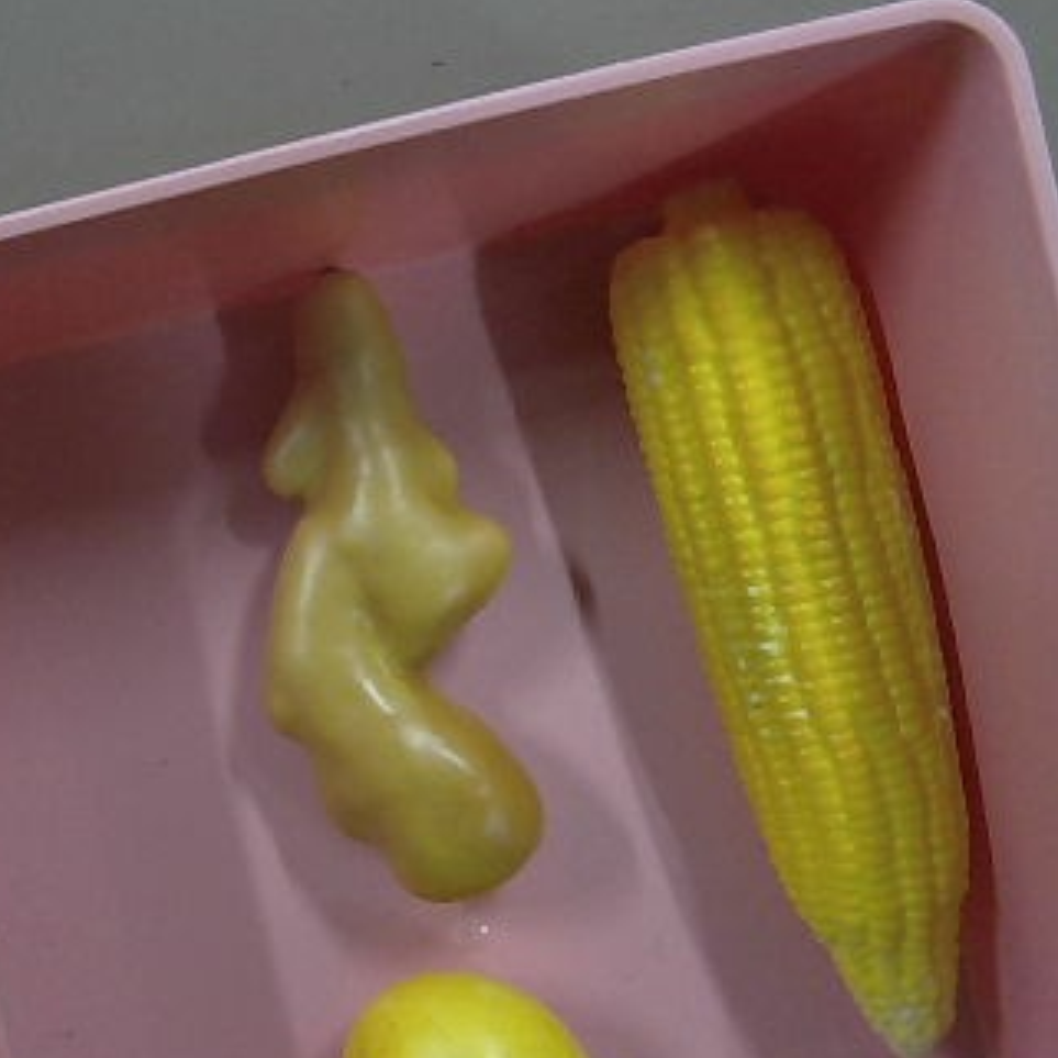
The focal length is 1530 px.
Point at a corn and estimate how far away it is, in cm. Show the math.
Location: (746, 360)
Endpoints: (699, 193), (939, 1036)
Size in the image = √((939 - 699)² + (1036 - 193)²) = 876 px
Actual size ≈ 18.5 cm
Depth = focal length · actual size / size in the image = 1530 · 18.5 / 876 = 32.3 cm
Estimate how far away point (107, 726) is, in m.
0.35
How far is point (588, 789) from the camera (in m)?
0.35
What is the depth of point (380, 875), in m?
0.35
